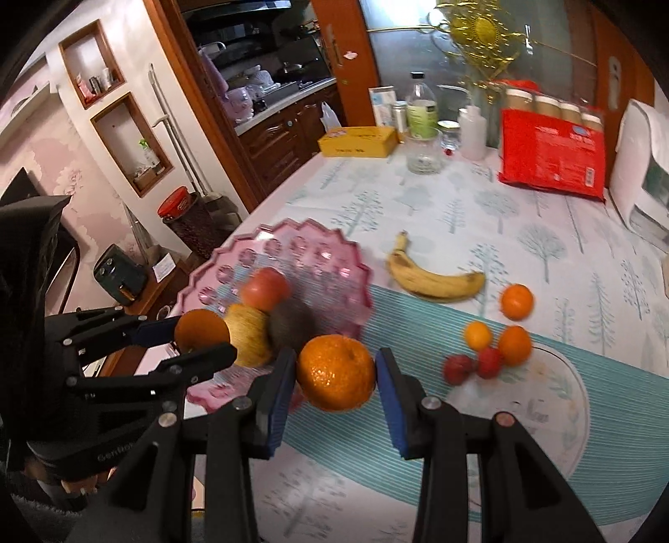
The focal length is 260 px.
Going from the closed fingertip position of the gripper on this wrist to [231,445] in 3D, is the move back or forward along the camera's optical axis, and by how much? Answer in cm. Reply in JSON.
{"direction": "back", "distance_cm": 7.2}

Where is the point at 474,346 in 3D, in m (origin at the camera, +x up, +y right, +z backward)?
(-0.064, 0.151, -0.243)

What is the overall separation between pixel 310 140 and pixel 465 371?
5.843 ft

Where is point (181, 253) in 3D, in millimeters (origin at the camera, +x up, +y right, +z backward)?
(217, -977, -1406)

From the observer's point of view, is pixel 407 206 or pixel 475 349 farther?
pixel 407 206

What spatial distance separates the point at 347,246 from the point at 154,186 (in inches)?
57.83

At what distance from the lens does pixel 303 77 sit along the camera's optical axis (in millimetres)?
1483

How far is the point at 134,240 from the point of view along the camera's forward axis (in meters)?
1.203

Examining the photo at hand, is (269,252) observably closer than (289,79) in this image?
Yes

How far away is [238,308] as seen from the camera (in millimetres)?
287

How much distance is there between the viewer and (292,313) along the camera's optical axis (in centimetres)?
28.3

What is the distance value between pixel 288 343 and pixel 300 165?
160.7 centimetres

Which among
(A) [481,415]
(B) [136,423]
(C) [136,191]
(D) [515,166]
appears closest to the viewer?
(B) [136,423]

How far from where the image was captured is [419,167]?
0.469 meters

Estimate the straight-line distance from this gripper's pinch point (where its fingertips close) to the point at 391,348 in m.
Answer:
0.175

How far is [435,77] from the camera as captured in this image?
462 mm

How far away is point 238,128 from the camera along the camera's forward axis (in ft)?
3.555

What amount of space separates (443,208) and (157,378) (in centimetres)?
45.0

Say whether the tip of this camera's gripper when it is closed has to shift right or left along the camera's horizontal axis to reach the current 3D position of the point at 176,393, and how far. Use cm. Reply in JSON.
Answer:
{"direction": "left", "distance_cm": 7.9}

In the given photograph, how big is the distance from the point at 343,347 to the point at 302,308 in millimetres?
180

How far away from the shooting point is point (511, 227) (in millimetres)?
345

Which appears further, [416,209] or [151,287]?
[151,287]

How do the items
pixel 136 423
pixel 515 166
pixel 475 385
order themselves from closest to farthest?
pixel 136 423 < pixel 475 385 < pixel 515 166

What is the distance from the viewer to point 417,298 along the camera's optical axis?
318 mm

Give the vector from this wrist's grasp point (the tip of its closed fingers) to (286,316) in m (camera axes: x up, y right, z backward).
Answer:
(0.004, -0.056, -0.152)

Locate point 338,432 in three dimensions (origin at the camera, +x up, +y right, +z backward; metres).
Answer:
(-0.156, 0.003, -0.245)

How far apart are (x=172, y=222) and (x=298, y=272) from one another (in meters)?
1.144
